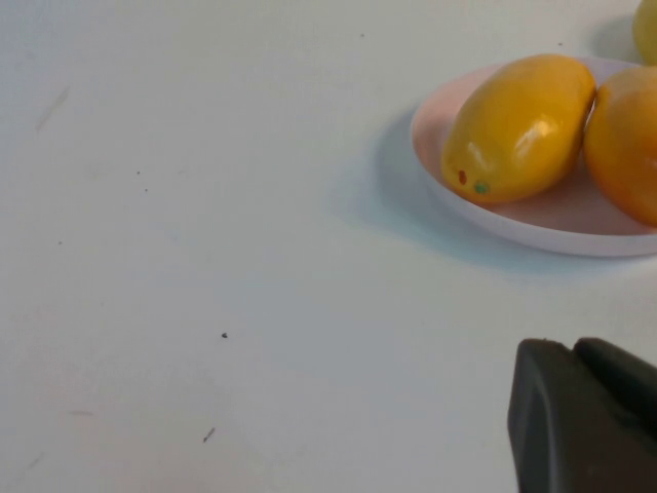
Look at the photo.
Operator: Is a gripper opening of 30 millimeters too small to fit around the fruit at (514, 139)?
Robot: Yes.
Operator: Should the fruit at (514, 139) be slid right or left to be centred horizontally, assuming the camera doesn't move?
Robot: Left.
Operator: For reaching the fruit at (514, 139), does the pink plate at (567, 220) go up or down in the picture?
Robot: Up.
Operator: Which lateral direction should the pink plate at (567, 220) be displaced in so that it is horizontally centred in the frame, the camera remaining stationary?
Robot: Left.
